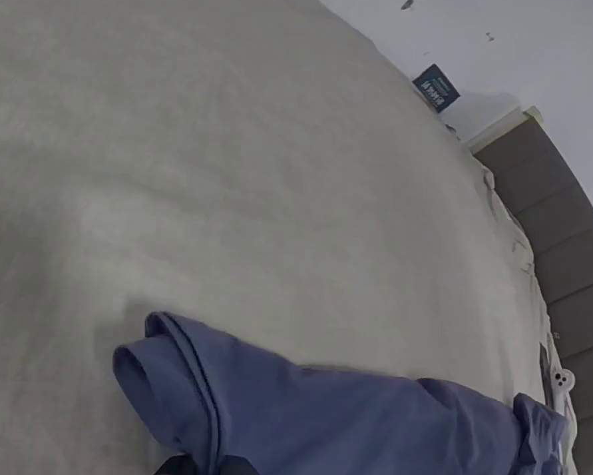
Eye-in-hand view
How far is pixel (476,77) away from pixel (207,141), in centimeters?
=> 130.8 centimeters
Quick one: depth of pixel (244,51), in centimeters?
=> 30.6 centimeters
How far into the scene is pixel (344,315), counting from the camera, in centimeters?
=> 22.6 centimeters
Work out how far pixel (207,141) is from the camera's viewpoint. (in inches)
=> 8.1 inches
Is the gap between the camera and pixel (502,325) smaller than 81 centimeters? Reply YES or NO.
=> YES
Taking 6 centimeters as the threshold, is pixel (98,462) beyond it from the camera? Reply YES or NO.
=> YES
